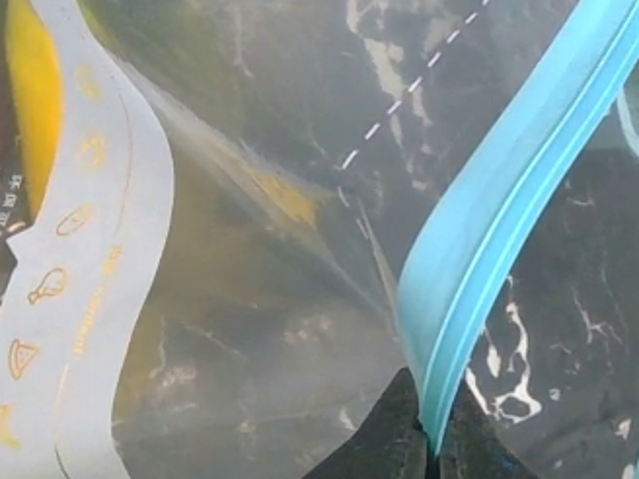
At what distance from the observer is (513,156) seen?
115 millimetres

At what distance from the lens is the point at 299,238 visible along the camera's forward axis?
358 mm

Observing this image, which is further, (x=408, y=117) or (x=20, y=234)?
(x=408, y=117)

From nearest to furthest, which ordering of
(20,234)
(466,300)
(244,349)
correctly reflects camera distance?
1. (466,300)
2. (20,234)
3. (244,349)

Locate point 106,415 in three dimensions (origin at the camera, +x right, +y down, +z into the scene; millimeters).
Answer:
(-78, 66, 325)

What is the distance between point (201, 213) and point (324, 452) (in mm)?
115

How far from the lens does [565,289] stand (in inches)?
16.34

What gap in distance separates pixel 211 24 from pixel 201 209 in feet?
0.24

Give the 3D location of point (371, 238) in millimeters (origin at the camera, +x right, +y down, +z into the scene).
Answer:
(24, 0, 370)

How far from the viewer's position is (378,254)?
372 millimetres

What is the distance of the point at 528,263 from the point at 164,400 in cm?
18.4

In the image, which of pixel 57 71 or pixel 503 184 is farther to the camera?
pixel 57 71

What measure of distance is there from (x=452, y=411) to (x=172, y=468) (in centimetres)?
24.4

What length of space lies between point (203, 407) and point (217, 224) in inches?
2.88

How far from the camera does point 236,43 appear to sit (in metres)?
0.35

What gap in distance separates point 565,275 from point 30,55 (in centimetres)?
25.9

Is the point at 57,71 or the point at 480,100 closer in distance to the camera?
the point at 57,71

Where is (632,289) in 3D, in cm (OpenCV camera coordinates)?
(16.7, 2.6, 43.2)

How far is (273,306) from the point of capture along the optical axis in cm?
35.3

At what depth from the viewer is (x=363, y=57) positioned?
1.213ft

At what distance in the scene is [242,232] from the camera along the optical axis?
34.8 centimetres

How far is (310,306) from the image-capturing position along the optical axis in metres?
0.36

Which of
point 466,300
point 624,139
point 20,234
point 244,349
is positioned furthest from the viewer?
point 624,139
